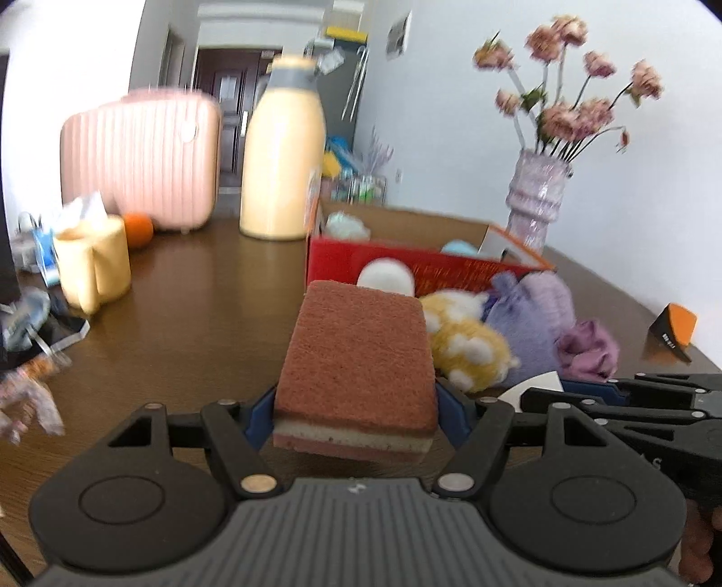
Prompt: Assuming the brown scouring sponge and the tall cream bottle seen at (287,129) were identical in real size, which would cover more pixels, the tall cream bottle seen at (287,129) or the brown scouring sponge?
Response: the brown scouring sponge

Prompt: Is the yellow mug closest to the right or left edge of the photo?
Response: left

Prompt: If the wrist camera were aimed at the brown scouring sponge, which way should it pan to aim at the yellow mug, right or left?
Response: left

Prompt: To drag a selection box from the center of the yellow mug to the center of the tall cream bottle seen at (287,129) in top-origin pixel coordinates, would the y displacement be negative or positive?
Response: negative

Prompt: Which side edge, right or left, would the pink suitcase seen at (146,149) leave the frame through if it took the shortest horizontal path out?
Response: left

